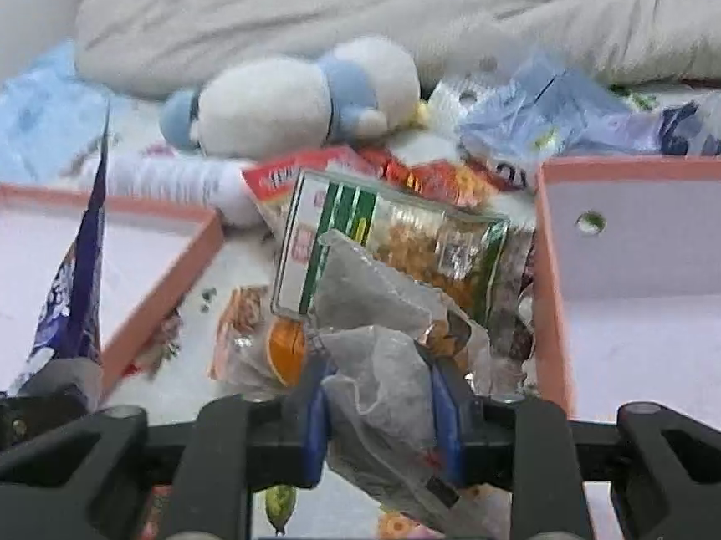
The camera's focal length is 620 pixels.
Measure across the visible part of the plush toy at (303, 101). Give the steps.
Physical span ≈ 26.7 cm
Endpoints: (162, 131), (417, 78)
Span in the image = √((417 - 162)² + (131 - 78)²) = 260 px
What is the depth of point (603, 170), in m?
0.382
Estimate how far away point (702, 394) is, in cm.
35.5
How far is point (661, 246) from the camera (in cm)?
40.5
